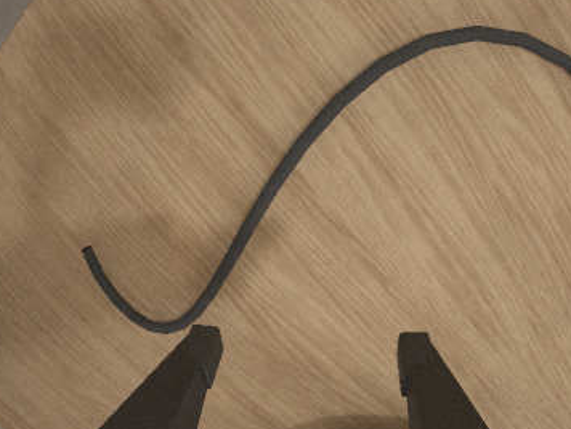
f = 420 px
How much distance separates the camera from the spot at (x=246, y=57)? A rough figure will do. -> Approximately 0.17 meters
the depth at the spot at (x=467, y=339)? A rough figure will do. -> Approximately 0.22 meters
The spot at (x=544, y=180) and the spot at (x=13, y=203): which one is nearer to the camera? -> The spot at (x=544, y=180)
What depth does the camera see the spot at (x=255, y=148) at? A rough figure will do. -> Approximately 0.19 meters
